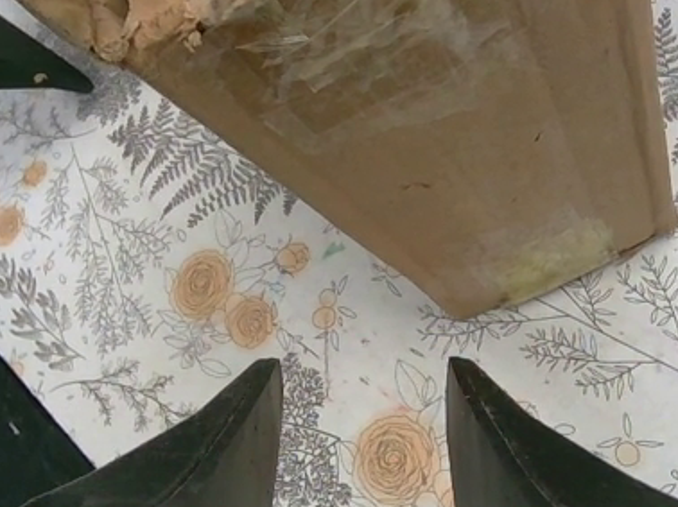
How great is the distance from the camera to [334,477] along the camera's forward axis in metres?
0.32

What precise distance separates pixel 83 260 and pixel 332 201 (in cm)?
28.2

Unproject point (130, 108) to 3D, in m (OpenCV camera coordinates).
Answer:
(-0.133, -0.092, 0.459)

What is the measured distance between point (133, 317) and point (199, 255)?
0.175 ft

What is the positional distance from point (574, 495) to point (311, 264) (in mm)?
287

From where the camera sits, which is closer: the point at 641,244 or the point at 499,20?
the point at 499,20

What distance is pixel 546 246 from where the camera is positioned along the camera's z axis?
10.07 inches

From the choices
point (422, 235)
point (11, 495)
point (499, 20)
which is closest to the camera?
point (499, 20)

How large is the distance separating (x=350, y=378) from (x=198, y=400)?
0.09 meters

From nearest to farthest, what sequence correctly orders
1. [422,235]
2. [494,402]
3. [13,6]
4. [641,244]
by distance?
[494,402] → [422,235] → [641,244] → [13,6]

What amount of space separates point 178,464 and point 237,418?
1.9 centimetres

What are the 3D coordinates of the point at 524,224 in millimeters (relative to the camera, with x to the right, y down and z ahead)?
(63, -10, 237)

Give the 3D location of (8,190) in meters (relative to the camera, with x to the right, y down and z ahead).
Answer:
(-0.224, -0.042, 0.489)

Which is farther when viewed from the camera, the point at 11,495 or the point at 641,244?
the point at 11,495

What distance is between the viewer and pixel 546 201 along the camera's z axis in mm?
226

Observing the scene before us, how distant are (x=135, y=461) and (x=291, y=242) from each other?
280 millimetres

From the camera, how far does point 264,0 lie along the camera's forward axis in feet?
0.43

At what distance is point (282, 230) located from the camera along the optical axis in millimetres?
375

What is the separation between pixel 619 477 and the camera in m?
0.08

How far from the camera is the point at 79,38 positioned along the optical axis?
0.432ft

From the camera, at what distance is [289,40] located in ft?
0.46

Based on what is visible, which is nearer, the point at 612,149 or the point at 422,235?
the point at 612,149

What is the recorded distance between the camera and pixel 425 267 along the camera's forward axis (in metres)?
0.25
